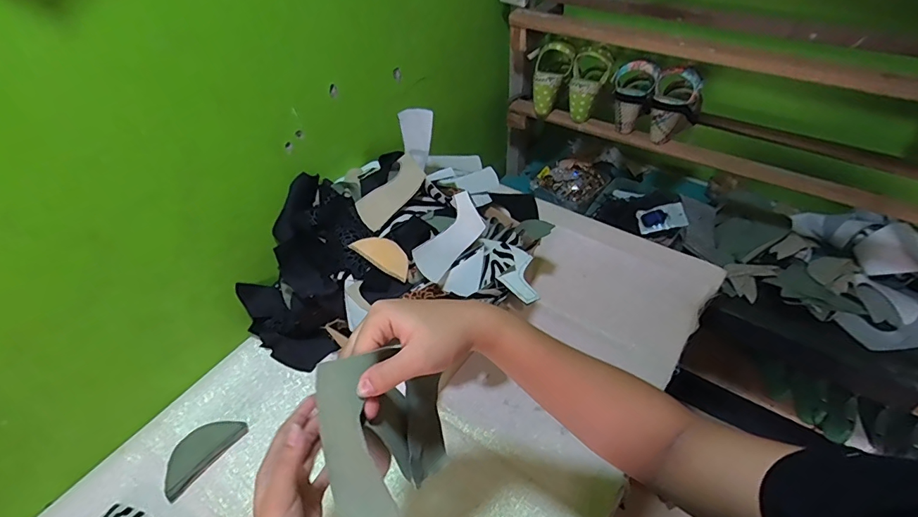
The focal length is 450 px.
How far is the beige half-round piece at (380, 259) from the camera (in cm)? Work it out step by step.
Edge pixels: (353, 242), (407, 280)
Real span: about 9.7 cm
Apparent span = sqrt((407 - 353)^2 + (280 - 242)^2) = 66 px
Distance from the camera = focal length * real span / apparent span = 450 * 9.7 / 66 = 66.1 cm
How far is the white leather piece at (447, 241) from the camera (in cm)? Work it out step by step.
Edge pixels: (473, 203), (420, 273)
Real span: about 12.0 cm
Apparent span = sqrt((473 - 420)^2 + (273 - 203)^2) = 88 px
Distance from the camera = focal length * real span / apparent span = 450 * 12.0 / 88 = 61.4 cm
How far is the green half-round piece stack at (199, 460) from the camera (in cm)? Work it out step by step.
Edge pixels: (166, 498), (246, 422)
Real span: about 15.2 cm
Apparent span = sqrt((246 - 166)^2 + (498 - 422)^2) = 110 px
Distance from the camera = focal length * real span / apparent span = 450 * 15.2 / 110 = 62.2 cm
